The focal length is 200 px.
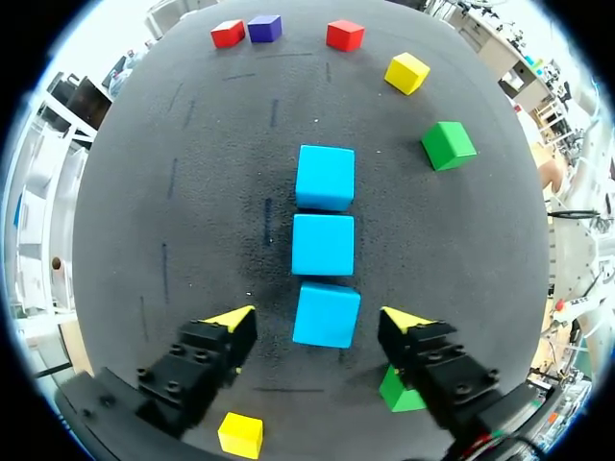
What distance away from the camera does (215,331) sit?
0.218 ft

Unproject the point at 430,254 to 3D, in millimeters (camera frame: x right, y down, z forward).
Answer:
(83, 14, 129)

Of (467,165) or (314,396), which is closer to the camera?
(314,396)

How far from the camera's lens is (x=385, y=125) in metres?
0.140

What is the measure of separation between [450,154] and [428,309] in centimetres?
11.4

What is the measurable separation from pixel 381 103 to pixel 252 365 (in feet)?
0.761

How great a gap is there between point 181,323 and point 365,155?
7.29 inches

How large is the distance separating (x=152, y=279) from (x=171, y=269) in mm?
24

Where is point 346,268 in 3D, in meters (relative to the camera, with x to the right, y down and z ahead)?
(0.014, 0.016, 0.097)

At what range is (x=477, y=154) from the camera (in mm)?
144

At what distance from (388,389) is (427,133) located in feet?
0.638

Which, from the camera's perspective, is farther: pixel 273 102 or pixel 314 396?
pixel 273 102

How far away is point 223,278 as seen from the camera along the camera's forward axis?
0.121 m

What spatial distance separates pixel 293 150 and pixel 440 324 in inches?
5.40

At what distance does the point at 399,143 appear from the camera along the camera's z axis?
139 mm

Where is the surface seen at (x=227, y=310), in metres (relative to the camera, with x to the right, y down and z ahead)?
(-0.060, 0.051, 0.119)

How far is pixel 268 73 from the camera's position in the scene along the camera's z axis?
14.3cm

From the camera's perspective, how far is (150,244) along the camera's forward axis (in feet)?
0.395

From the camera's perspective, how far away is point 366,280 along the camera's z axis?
125mm

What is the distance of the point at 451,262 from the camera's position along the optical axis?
5.09 inches
